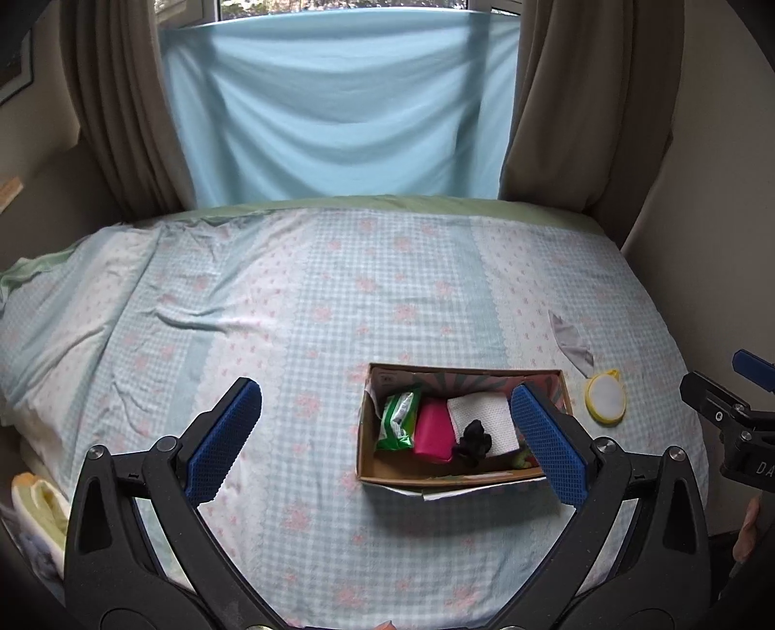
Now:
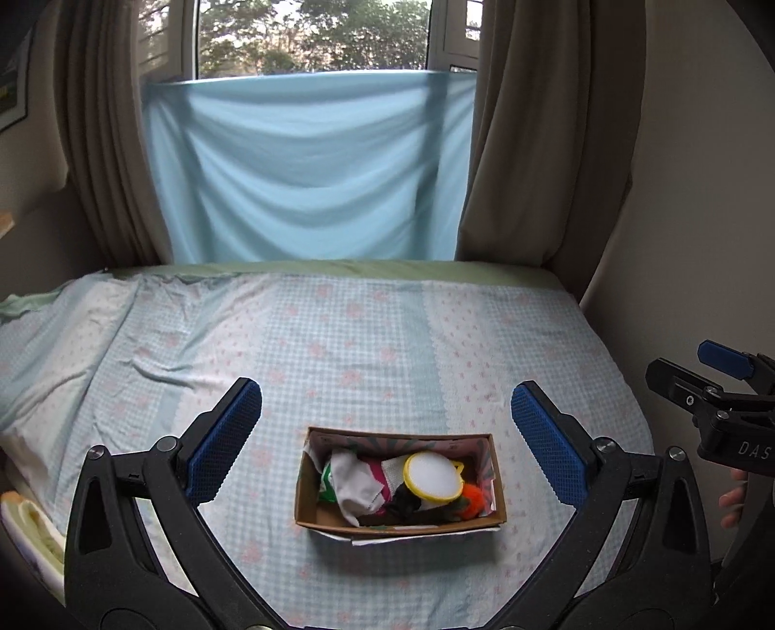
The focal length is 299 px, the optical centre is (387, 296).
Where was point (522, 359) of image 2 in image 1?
[575, 299]
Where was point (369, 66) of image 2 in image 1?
[408, 4]
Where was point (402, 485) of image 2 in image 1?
[472, 424]
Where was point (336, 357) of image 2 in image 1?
[387, 291]
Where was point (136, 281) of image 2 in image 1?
[158, 228]
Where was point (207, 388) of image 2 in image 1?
[242, 331]
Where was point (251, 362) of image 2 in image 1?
[292, 299]
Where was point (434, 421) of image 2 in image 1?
[495, 359]
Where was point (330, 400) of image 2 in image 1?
[383, 336]
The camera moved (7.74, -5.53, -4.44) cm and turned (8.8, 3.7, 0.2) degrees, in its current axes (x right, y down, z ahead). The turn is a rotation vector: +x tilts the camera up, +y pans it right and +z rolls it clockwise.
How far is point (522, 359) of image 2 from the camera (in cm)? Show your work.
In image 1: (575, 299)
Lens distortion: too large to triangulate
Depth by eye ≈ 69.8 cm
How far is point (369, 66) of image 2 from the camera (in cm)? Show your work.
In image 1: (408, 4)
Lens distortion: too large to triangulate
Depth by eye ≈ 76.7 cm
